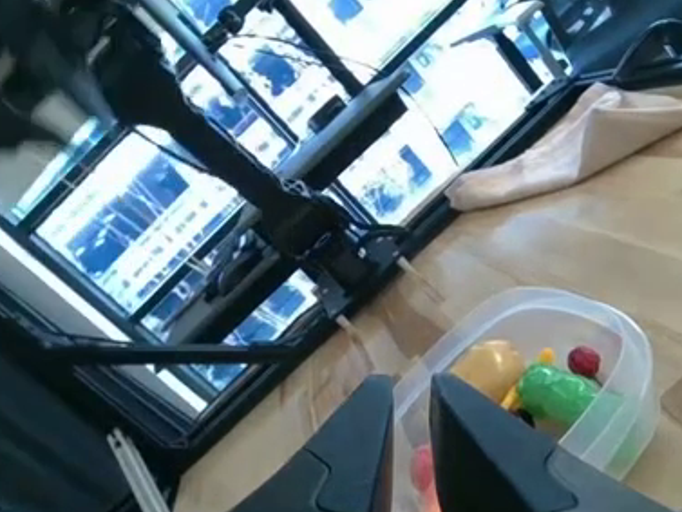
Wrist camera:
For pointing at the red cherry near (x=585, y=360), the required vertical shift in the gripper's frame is down.
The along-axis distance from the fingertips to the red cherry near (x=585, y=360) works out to 22.3 cm.
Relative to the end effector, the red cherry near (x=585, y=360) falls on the right.
